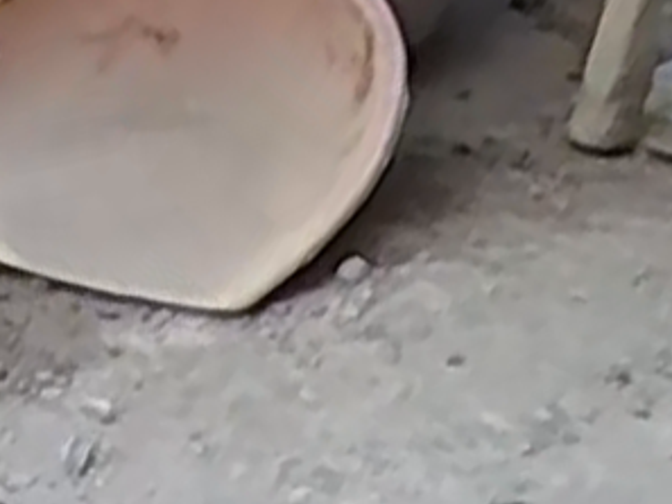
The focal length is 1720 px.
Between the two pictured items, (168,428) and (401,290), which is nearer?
(168,428)

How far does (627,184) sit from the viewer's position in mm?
1811

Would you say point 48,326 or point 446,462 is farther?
point 48,326

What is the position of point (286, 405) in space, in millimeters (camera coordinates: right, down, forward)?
(-36, 113, 1273)

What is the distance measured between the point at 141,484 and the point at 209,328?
0.220 metres

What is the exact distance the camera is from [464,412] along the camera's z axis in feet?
4.140

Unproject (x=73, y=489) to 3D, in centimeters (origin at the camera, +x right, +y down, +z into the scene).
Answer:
(-17.8, 16.3, 116.1)

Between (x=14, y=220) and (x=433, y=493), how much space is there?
0.545 metres

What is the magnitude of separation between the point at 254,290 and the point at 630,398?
406mm

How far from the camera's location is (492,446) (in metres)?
1.207

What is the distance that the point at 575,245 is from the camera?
1.525 meters

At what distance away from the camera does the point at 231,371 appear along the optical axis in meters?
1.318

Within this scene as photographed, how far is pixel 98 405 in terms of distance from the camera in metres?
1.258

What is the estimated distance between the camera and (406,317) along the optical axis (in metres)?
1.379

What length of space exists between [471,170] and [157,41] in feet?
1.169

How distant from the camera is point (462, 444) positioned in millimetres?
1220

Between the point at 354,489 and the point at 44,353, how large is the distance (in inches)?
12.21

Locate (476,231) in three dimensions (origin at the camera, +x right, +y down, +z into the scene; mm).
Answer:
(120, -17, 1538)

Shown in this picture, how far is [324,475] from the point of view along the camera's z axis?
1185 mm

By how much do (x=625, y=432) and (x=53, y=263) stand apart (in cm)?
50.3
